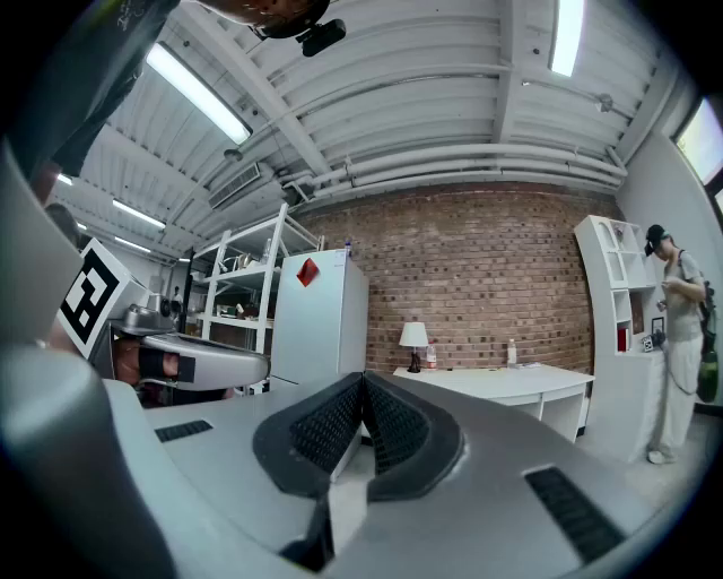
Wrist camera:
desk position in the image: [497, 381]
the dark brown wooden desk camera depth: no dark brown wooden desk in view
